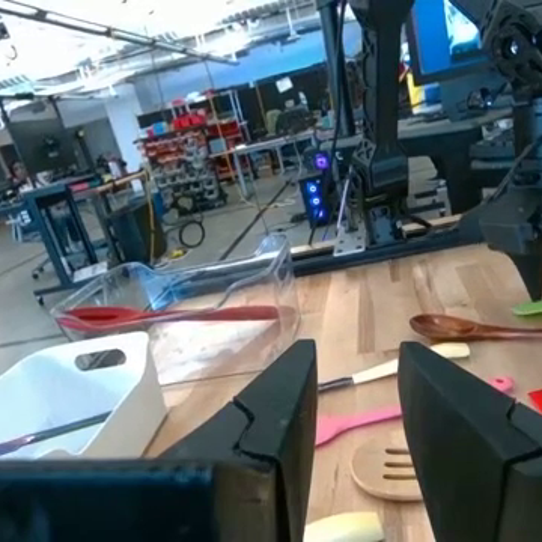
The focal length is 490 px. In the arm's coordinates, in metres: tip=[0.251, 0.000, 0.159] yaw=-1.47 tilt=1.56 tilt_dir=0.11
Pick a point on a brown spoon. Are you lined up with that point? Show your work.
Brown spoon: pixel (476, 327)
Where the gripper would land if it went straight down: below the image
Offset right in the image ≈ 0.086 m
Offset up in the image ≈ 0.256 m
Image right, in the arm's axes = (cos(yaw), sin(yaw)) = (cos(-1.47), sin(-1.47)) = (0.101, -0.995)
Image up, in the arm's axes = (-sin(yaw), cos(yaw)) = (0.995, 0.101)
Move = offset right × image right + offset up × image up = 0.086 × (0.101, -0.995) + 0.256 × (0.995, 0.101) = (0.263, -0.060) m
New position = tip + move = (0.251, 0.000) + (0.263, -0.060) = (0.514, -0.060) m
Length of the move = √(0.263² + (-0.060)²) = 0.270 m
Lined up (within 0.02 m)? 0.270 ≥ 0.02, so no
